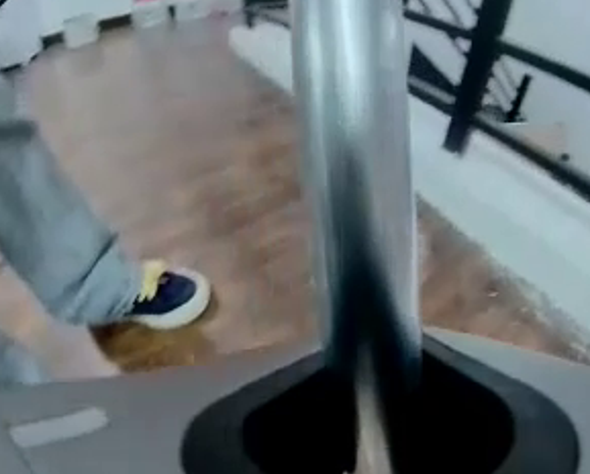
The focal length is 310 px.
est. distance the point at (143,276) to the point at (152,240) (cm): 18
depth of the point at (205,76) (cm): 140
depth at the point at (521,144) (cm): 50
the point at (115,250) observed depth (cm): 53
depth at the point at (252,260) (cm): 65
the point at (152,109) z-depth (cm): 118
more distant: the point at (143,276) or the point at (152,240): point at (152,240)
